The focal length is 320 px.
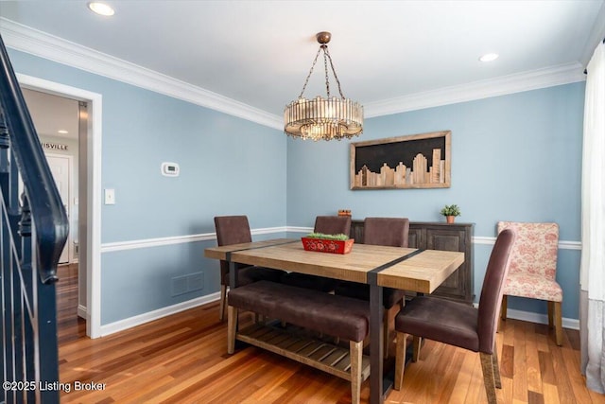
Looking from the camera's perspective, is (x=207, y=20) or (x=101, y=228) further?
(x=101, y=228)

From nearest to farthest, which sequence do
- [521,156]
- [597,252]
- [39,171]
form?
[39,171], [597,252], [521,156]

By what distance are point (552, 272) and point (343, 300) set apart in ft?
7.17

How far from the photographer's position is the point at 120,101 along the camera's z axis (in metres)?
2.89

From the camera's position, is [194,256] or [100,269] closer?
[100,269]

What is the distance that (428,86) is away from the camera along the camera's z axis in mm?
3475

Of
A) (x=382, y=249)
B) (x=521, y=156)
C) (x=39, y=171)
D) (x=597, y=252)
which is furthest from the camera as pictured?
(x=521, y=156)

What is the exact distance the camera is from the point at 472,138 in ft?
11.3

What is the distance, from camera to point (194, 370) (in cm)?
218

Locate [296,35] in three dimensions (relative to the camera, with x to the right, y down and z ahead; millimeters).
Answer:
(-47, -1264, 2396)

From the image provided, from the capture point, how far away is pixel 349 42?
8.20 ft

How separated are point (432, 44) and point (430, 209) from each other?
181 cm

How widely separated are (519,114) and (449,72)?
2.79 ft

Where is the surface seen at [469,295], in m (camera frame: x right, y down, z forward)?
(1.70, 0.95, 3.21)

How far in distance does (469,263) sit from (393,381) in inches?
68.2

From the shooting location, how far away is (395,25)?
89.3 inches

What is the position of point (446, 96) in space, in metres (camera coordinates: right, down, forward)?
(1.62, -1.19, 3.55)

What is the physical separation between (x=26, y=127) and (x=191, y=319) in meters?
2.70

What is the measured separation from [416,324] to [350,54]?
219cm

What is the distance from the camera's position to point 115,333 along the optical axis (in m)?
2.79

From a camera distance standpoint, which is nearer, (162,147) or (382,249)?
(382,249)

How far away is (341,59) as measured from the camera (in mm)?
2803

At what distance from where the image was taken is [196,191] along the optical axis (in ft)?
11.6
